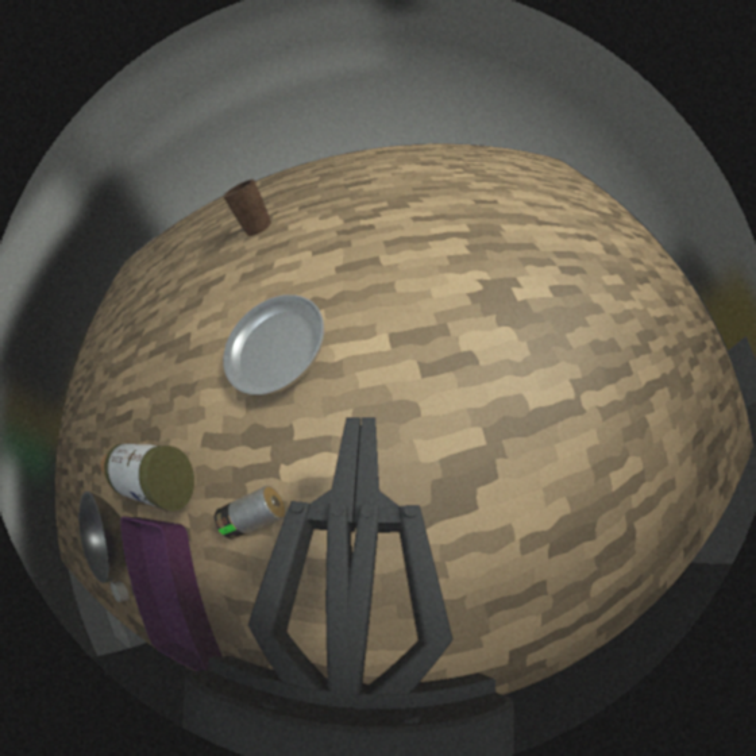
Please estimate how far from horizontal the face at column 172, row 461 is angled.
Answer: About 90 deg.
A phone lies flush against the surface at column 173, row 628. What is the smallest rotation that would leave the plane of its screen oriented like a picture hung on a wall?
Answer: About 89 deg.
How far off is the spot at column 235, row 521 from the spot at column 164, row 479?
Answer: About 7.5 centimetres.
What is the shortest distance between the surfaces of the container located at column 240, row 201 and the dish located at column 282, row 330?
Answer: About 18.7 centimetres.
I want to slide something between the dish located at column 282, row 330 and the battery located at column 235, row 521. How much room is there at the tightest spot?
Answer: About 6.9 centimetres.
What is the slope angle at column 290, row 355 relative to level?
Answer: About 0 deg.
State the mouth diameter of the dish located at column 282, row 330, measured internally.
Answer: About 9.7 centimetres.
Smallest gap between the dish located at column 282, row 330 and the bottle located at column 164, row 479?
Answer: About 7.7 centimetres.
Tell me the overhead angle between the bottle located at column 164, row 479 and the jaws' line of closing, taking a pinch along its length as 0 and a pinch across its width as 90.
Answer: About 6 deg.
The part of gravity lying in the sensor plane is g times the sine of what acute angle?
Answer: About 25 deg.
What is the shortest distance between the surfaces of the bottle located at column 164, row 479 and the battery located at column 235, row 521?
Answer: About 4.5 centimetres.
